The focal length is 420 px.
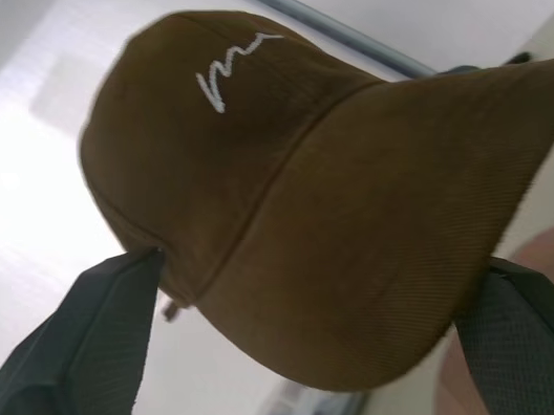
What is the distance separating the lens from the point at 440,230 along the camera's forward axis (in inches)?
3.52

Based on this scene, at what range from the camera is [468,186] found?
0.090m

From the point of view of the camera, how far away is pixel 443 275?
0.085m

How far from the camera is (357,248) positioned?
10.3cm

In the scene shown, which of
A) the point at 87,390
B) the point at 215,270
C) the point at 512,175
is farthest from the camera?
the point at 215,270

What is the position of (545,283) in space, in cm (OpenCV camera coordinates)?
(5.0, 1.4, 7.8)

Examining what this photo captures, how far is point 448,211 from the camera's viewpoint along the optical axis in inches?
3.55

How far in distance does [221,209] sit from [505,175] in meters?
0.080

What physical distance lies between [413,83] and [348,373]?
0.080 m

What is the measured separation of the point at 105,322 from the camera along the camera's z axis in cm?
6.8

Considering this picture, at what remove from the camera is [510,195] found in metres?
0.083

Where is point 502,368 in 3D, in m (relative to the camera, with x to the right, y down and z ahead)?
(0.043, 0.031, 0.078)

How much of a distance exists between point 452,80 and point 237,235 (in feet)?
0.239

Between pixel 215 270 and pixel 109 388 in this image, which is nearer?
pixel 109 388

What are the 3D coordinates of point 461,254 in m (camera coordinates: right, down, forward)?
(0.037, 0.010, 0.084)

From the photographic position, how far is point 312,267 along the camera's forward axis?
0.109 metres

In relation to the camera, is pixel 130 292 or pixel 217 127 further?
pixel 217 127

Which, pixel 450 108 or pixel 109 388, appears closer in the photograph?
pixel 109 388

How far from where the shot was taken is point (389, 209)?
0.331 ft

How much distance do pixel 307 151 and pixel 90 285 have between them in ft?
0.248

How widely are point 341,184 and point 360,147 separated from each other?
12 millimetres

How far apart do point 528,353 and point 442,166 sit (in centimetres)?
4.3

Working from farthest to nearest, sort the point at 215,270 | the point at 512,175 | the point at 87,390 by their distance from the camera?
the point at 215,270
the point at 512,175
the point at 87,390
